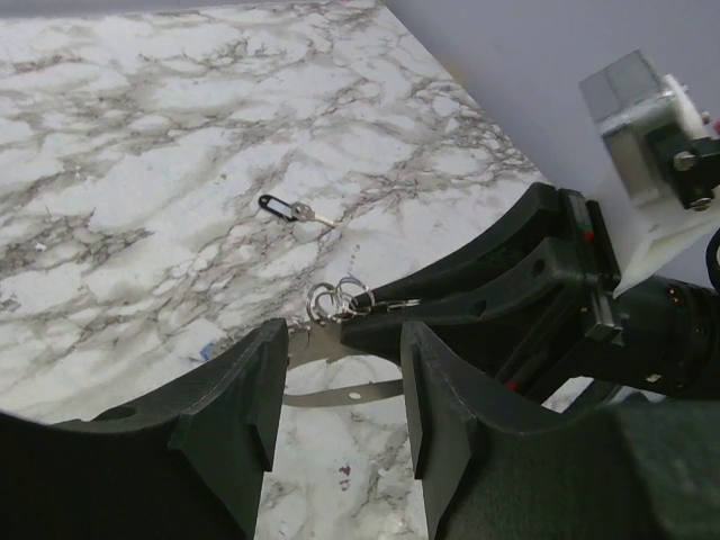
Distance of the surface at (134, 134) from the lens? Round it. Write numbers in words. Forty-eight centimetres
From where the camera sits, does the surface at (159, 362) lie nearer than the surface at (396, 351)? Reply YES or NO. NO
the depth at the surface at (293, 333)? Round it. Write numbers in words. Twenty-five centimetres
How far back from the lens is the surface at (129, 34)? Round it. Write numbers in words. Fifty-five centimetres
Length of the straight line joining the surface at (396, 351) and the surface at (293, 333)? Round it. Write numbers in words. Six centimetres
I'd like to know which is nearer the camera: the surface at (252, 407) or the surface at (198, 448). The surface at (198, 448)
